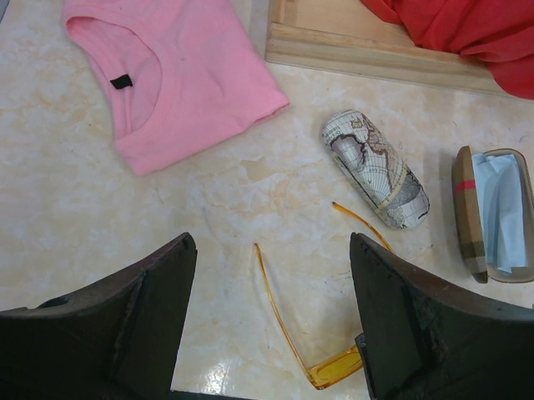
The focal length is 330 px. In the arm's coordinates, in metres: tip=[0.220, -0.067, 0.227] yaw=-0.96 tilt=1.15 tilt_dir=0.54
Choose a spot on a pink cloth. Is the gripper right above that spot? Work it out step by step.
Pink cloth: at (203, 87)
Where the gripper would land: (246, 271)
Gap right in the image: about -0.055 m
Gap up in the image: about 0.202 m
Image right, in the arm's axes = (cos(yaw), sin(yaw)) = (cos(-0.96), sin(-0.96)) = (0.574, -0.819)
Image up, in the arm's axes = (-sin(yaw), cos(yaw)) = (0.819, 0.574)
Move = gap right * image right + gap up * image up = -0.055 * (0.574, -0.819) + 0.202 * (0.819, 0.574) = (0.134, 0.161) m
New position = tip + move = (0.220, -0.067) + (0.134, 0.161) = (0.354, 0.094) m
Distance to move = sqrt(0.134^2 + 0.161^2) = 0.209 m
Lined up (within 0.02 m)? 0.209 >= 0.02, so no
